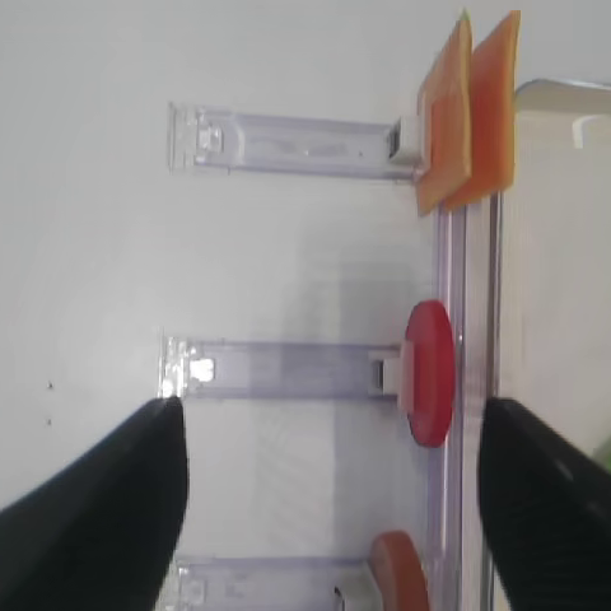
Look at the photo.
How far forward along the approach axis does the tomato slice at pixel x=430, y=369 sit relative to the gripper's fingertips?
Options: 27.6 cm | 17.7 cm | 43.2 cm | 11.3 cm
17.7 cm
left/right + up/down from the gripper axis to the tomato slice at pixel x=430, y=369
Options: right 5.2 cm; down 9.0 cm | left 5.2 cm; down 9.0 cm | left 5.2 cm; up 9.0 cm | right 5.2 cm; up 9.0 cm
right 5.2 cm; down 9.0 cm
